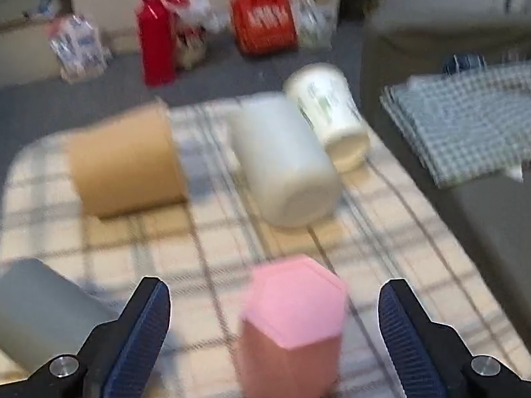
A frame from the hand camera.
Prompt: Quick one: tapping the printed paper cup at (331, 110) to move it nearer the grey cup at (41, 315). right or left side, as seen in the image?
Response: right

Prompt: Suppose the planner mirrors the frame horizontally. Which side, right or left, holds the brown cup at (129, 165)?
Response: right

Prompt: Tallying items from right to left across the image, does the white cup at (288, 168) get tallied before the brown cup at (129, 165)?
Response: yes

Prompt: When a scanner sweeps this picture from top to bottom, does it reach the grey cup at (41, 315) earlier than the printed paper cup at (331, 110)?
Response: no

